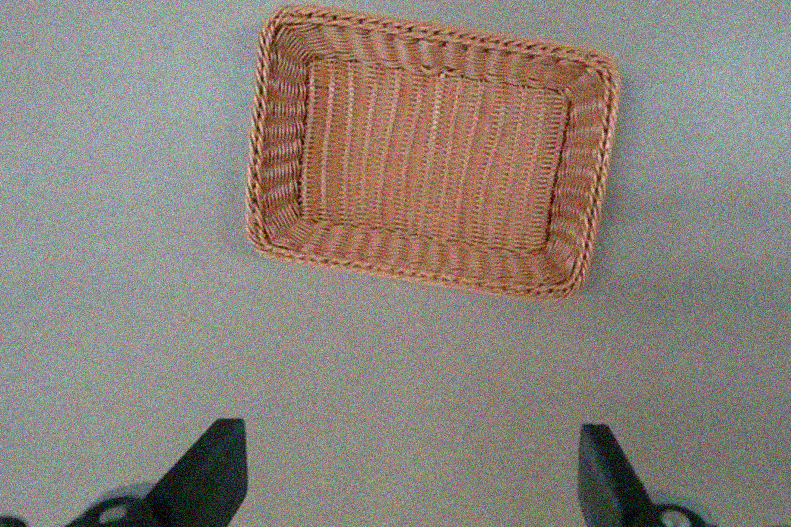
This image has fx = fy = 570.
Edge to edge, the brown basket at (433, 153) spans 0.242 m.
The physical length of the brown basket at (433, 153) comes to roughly 0.345 m.
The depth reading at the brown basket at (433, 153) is 0.599 m.
